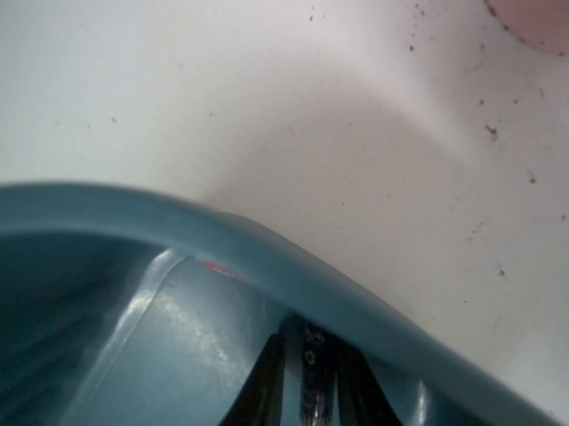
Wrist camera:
Of the surface at (362, 386) and the dark battery at (312, 372), the more remote from the camera is the dark battery at (312, 372).
From the viewpoint of this photo, the surface at (530, 354) is 100 millimetres away.
The camera sees the surface at (96, 373) at a depth of 100 millimetres.
